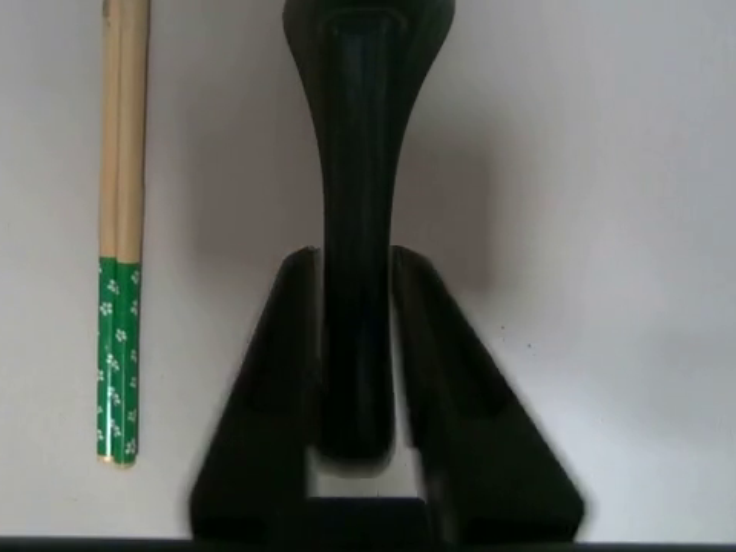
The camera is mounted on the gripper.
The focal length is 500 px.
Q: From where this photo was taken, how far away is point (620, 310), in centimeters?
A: About 17.0 centimeters
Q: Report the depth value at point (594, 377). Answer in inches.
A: About 6.9 inches
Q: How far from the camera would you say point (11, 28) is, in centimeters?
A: About 15.0 centimeters
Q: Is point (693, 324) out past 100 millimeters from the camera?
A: Yes
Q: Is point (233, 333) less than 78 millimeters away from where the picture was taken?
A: No
